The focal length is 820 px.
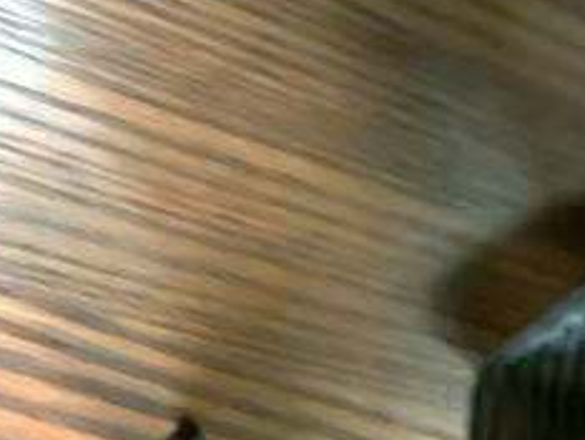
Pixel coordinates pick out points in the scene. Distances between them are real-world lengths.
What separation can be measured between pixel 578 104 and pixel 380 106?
0.67 inches

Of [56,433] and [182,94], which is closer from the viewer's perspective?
[182,94]

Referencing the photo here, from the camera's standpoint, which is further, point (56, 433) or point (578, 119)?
point (56, 433)

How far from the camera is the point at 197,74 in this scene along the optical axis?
0.068 meters

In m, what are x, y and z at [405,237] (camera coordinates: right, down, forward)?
(0.011, 0.002, 0.078)

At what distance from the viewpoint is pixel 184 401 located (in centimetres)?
9.7

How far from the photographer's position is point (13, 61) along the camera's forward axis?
6.8 centimetres

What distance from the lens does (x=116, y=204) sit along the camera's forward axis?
7.8 cm

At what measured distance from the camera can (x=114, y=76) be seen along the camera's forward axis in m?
0.068

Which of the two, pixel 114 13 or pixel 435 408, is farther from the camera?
pixel 435 408

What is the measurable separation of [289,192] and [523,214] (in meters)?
0.022

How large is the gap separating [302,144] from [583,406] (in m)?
0.046

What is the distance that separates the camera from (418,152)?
71 millimetres

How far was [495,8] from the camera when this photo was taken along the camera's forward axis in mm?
62

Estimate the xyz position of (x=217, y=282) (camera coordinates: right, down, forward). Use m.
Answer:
(-0.007, 0.006, 0.084)

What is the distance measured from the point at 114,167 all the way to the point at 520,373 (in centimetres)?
4.8

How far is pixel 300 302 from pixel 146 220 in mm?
18

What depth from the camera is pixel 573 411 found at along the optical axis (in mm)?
90

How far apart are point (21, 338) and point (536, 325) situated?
0.054 m

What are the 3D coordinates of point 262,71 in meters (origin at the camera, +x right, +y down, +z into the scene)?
(-0.002, -0.012, 0.067)

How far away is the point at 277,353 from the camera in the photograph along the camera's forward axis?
0.090 metres
